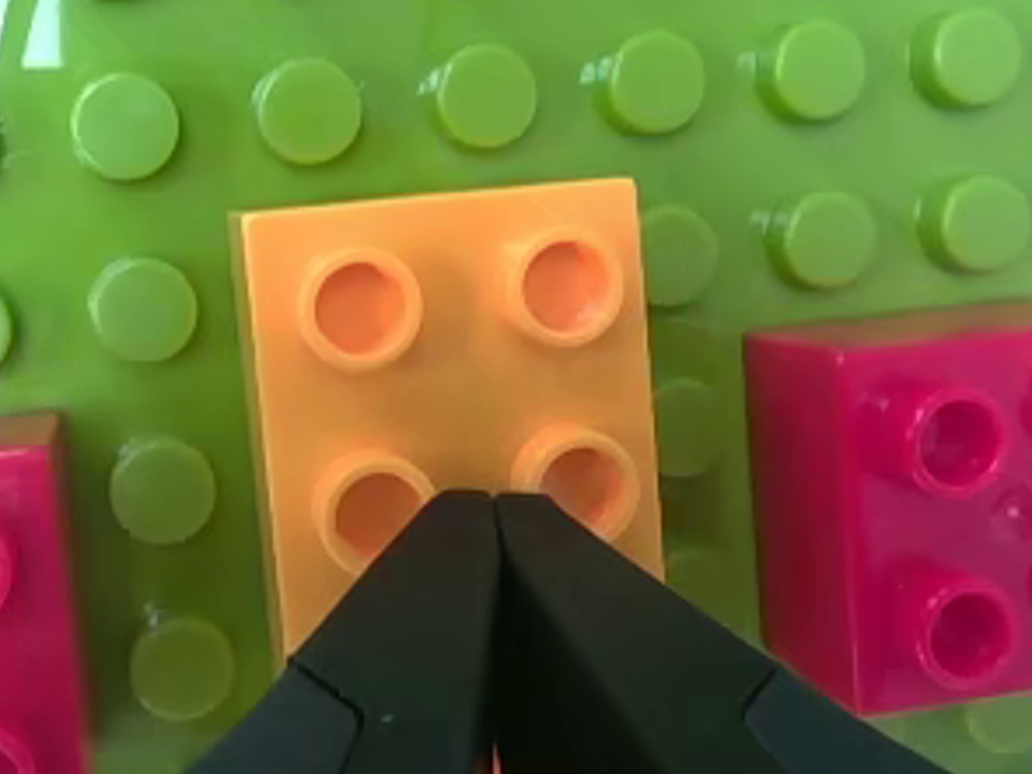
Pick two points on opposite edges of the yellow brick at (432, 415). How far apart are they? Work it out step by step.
True size ≈ 3.1 cm
Opposite edges: (257, 432), (647, 395)
Size in pixels = √((647 - 257)² + (432 - 395)²) = 392 px
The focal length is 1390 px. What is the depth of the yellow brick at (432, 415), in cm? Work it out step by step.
Distance = focal length × true size / size in pixels = 1390 × 3.1 / 392 = 11.0 cm
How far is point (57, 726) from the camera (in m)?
0.098
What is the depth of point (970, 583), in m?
0.106
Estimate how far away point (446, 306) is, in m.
0.107
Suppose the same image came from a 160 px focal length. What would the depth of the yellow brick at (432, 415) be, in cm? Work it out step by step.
Distance = focal length × true size / size in pixels = 160 × 3.1 / 392 = 1.3 cm
